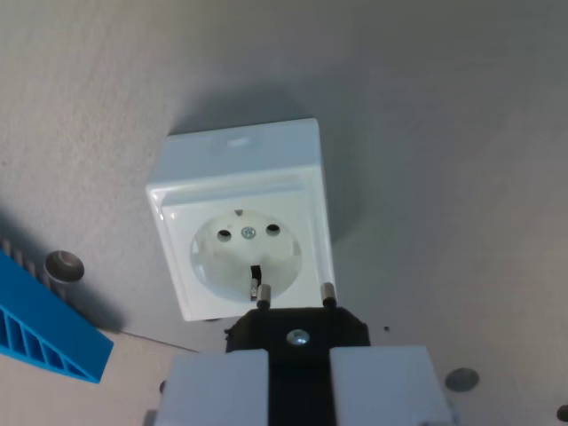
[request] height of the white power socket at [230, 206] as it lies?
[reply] Approx. 5.1 cm.
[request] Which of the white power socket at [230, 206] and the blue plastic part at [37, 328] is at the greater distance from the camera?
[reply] The blue plastic part.
